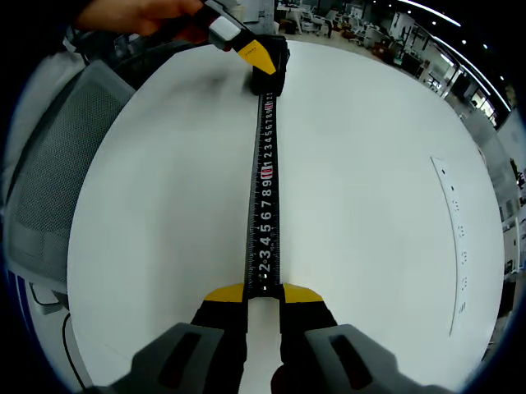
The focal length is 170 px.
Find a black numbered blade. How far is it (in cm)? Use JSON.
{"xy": [261, 268], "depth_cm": 11.4}
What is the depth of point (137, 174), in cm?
16.4
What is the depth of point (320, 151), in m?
0.175
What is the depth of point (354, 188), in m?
0.159
